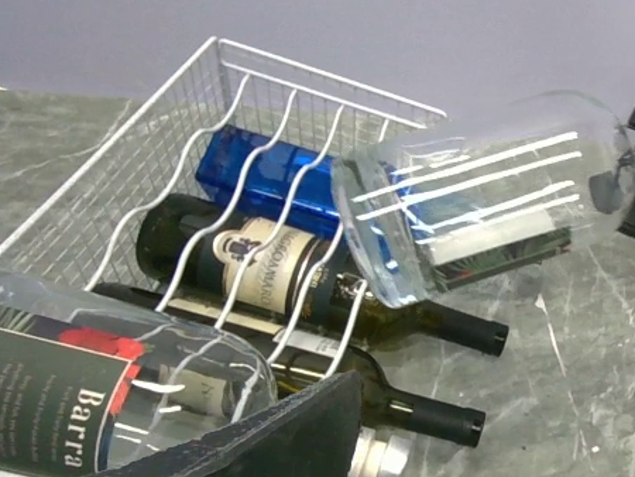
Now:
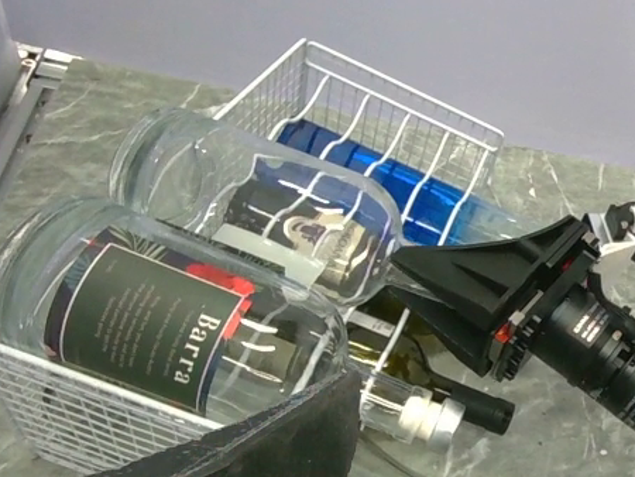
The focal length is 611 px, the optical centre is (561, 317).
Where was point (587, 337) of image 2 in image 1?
moved
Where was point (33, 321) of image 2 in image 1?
out of view
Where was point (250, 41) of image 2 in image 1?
[174, 46]
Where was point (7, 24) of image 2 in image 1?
out of view
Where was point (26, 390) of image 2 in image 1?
out of view
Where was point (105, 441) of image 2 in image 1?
out of view
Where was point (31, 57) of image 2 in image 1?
out of view
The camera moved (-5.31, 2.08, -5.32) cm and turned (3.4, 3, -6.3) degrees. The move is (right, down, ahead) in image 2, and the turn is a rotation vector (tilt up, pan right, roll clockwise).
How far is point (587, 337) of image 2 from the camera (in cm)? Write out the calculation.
Match in image 1: it moved, so can't triangulate
Depth: about 38.2 cm
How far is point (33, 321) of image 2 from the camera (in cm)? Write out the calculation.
Match in image 1: out of view, so can't triangulate
Depth: about 29.7 cm
